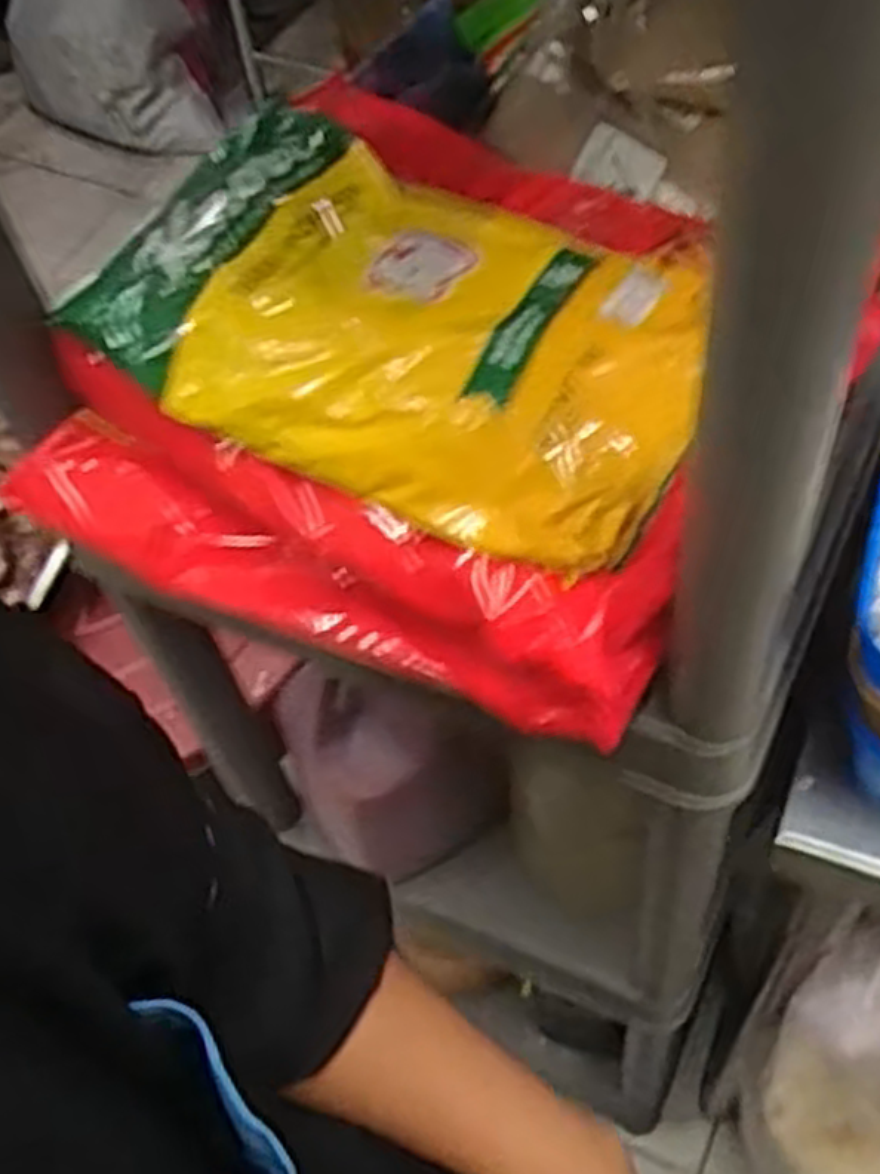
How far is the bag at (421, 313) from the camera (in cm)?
47.1
